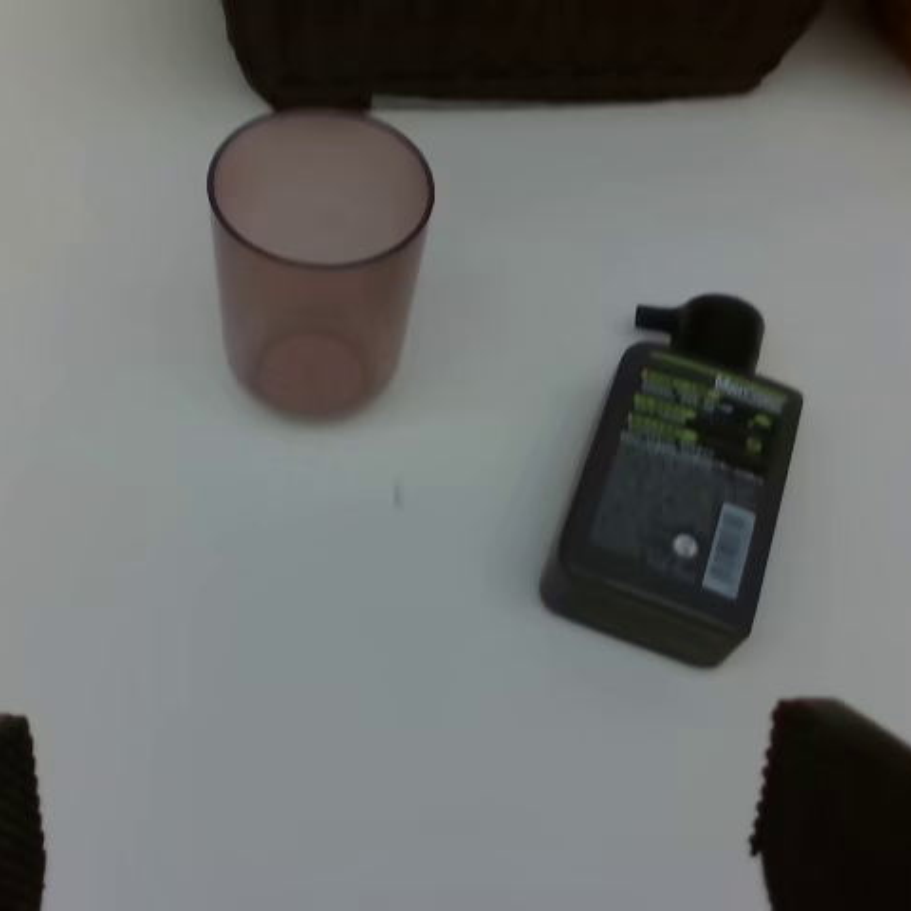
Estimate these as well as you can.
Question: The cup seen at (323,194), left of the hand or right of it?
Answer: Left

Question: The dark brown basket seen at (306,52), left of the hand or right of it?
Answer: Left

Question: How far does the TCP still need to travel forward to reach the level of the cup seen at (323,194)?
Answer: Approximately 0.295 m

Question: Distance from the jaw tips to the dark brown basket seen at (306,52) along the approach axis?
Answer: Approximately 0.393 m

